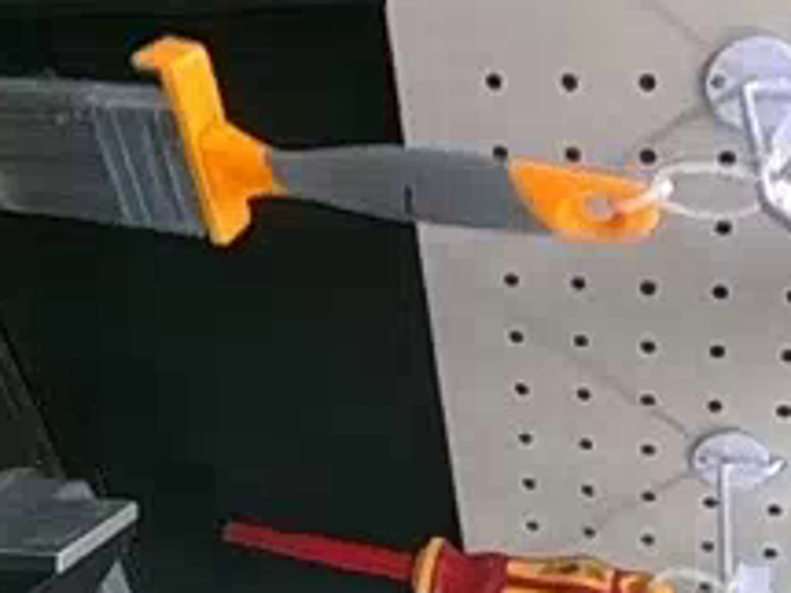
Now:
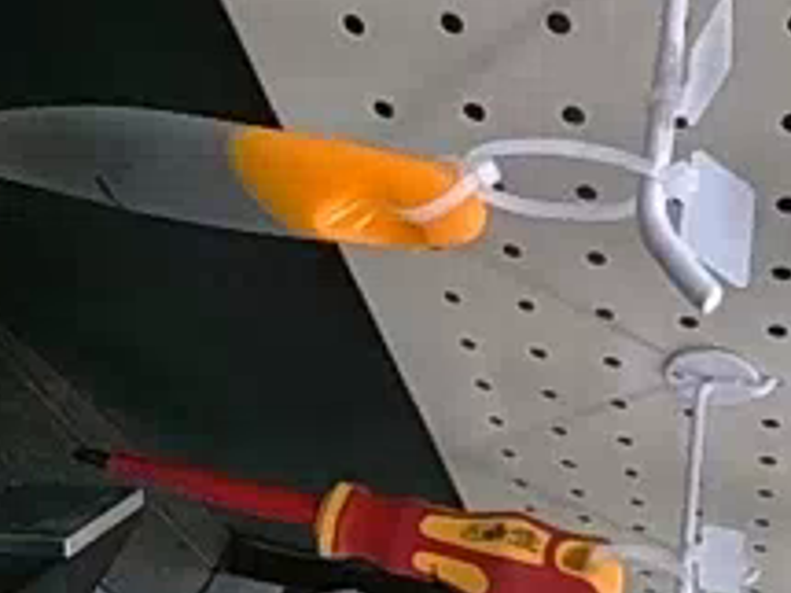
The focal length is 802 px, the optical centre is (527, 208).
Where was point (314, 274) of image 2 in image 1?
[391, 379]
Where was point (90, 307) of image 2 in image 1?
[154, 422]
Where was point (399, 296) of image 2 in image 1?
[474, 390]
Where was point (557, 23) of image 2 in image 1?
[646, 157]
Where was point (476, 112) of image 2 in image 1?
hidden
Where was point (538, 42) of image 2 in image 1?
[632, 169]
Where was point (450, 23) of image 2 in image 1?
[572, 154]
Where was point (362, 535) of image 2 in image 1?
[454, 583]
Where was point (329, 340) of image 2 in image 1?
[384, 451]
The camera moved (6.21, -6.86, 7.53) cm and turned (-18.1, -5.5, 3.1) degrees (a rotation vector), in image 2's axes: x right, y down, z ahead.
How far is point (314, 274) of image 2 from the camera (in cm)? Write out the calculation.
Same point in image 1: (391, 379)
Lens distortion: small
With the camera's turn undone = (391, 379) rotated by (18.1, 5.5, -3.1) degrees = (474, 127)
Disparity in x = 474 − 314 = 160 px
Pixels from centre = 474 − 527 = -53 px
Depth = (focal length × move right − pixels from centre × move ahead) / disparity = (802 × 6.21 − (-53) × 7.53) / 160 = (4980.42 − (-399.09)) / 160 = 5379.51 / 160 = 33.6 cm
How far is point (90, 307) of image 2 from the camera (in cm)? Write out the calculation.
Same point in image 1: (154, 422)
Lens distortion: small
With the camera's turn undone = (154, 422) rotated by (18.1, 5.5, -3.1) degrees = (260, 177)
Disparity in x = 260 − 90 = 170 px
Pixels from centre = 260 − 527 = -267 px
Depth = (focal length × move right − pixels from centre × move ahead) / disparity = (802 × 6.21 − (-267) × 7.53) / 170 = (4980.42 − (-2010.51)) / 170 = 6990.93 / 170 = 41.1 cm
